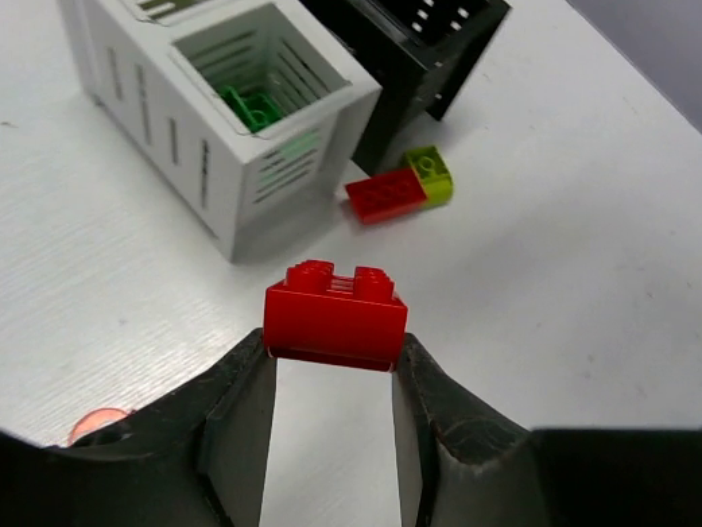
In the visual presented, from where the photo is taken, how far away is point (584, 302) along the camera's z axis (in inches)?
18.26

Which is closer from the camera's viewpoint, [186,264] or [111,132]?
[186,264]

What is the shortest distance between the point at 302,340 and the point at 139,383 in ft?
0.876

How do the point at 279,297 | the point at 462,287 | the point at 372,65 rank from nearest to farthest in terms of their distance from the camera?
the point at 279,297, the point at 372,65, the point at 462,287

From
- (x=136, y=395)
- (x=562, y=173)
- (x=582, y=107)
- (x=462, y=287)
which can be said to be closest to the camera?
(x=136, y=395)

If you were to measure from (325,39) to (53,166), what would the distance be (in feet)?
0.732

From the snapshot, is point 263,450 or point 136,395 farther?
point 136,395

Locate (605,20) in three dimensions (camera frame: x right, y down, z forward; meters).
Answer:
(0.319, -0.303, 0.666)

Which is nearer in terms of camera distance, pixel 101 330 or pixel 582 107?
pixel 101 330

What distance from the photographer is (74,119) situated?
0.412 m

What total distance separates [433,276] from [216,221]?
0.587 feet

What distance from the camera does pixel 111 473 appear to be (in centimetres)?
4.8

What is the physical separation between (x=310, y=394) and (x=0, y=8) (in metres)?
0.399

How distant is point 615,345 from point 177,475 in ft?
1.528

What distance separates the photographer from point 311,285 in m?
0.128

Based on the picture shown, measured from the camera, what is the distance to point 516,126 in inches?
20.84

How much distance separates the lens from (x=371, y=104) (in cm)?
34.6

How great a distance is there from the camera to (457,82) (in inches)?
18.40

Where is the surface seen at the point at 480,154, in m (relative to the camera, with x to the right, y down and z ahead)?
(0.122, -0.103, 0.502)

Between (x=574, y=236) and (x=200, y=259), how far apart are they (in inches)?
13.20

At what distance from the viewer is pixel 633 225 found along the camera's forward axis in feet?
1.690

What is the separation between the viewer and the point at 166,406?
8.9 cm

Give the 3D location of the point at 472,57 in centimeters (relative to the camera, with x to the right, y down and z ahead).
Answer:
(9.9, -16.9, 43.8)
